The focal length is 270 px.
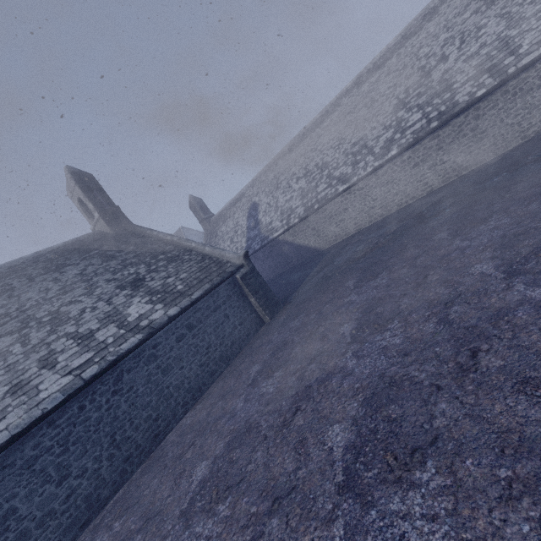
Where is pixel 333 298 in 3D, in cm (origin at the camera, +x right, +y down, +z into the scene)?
(230, 104, 989)

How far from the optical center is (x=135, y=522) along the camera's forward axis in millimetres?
5562

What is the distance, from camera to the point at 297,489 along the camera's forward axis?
3900 millimetres

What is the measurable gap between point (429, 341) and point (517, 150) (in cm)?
1257

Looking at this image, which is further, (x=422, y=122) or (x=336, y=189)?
(x=336, y=189)

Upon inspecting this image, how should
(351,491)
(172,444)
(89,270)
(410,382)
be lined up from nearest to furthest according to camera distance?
(351,491) → (410,382) → (172,444) → (89,270)

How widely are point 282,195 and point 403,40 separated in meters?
12.6

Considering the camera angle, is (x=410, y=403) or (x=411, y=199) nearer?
(x=410, y=403)

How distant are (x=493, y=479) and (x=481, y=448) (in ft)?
1.09

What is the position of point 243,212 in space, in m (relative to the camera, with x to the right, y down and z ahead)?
(-2.82, -5.94, 27.77)

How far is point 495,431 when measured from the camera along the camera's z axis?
3006mm

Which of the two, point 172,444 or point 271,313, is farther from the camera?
point 271,313

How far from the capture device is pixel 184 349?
9711mm

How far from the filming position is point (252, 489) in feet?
14.6

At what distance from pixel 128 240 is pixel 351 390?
1371 cm

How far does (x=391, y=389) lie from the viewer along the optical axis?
446 centimetres

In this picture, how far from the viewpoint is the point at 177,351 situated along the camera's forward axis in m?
9.51

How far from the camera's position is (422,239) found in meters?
9.57

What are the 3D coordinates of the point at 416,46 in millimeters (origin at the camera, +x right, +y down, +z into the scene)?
(8836, -13548, 16391)

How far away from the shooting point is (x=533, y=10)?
1162 cm

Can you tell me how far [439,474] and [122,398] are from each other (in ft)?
26.7

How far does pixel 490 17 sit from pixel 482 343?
17685mm

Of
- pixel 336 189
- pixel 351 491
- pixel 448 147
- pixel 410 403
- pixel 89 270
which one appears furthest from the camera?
pixel 336 189
